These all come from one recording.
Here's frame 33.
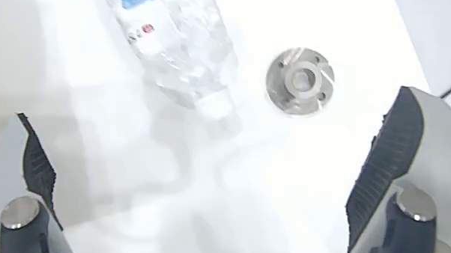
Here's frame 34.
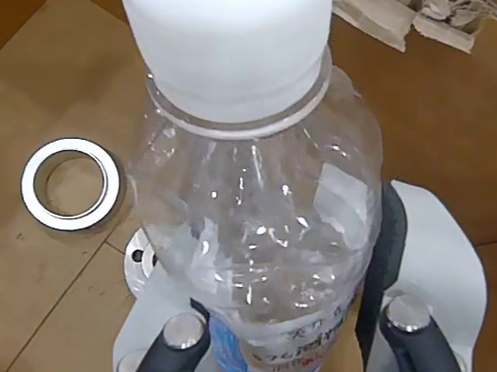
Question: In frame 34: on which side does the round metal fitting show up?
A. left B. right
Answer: A

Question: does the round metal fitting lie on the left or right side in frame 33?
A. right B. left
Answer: A

